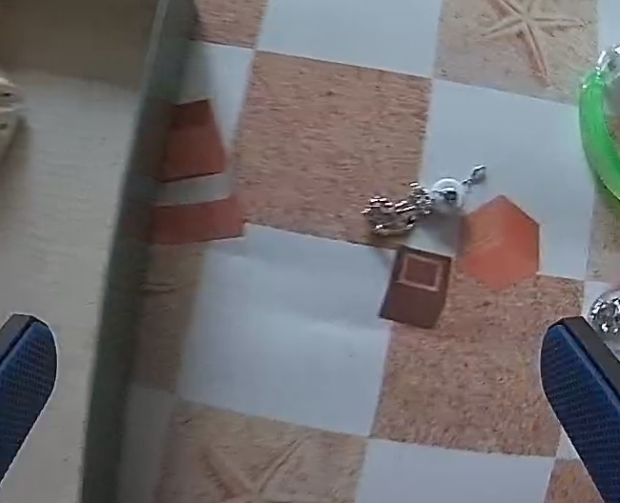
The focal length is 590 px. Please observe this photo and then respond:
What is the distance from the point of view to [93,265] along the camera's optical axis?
198 millimetres

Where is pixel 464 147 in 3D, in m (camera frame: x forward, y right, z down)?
(0.203, 0.055, -0.036)

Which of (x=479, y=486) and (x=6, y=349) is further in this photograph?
(x=479, y=486)

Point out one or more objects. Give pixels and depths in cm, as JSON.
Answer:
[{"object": "worktop", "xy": [339, 453], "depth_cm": 19.3}, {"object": "box", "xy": [138, 110], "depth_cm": 17.0}, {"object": "tablecloth", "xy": [339, 91], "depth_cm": 20.7}]

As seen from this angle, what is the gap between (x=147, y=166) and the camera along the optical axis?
0.608 feet

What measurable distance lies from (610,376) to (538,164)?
12.8 centimetres

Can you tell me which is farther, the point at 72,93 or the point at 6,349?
the point at 72,93

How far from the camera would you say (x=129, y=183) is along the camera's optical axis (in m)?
0.170

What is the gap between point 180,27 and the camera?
0.195 metres

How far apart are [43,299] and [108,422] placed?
0.052m

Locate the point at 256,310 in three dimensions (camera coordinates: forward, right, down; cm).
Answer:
(19.9, -1.8, 2.0)

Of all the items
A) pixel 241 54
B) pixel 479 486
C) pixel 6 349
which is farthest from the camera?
pixel 241 54

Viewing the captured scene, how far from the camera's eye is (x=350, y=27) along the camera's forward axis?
0.687 feet

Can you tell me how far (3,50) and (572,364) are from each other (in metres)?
0.227

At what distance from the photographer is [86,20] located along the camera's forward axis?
20.6cm

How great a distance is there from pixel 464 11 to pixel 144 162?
0.133 m

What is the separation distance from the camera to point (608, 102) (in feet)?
0.664

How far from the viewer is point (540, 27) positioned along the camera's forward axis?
0.207m
